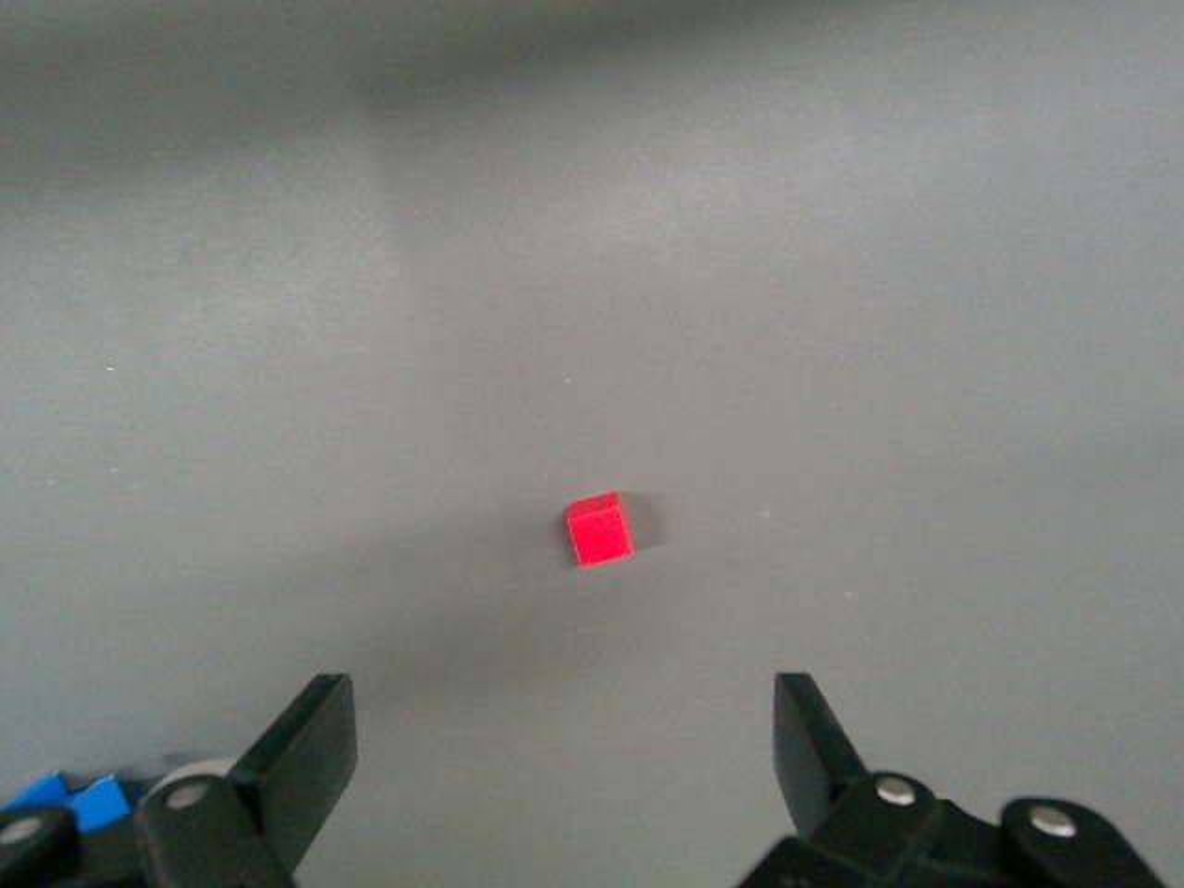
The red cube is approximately 0.037 metres in width.
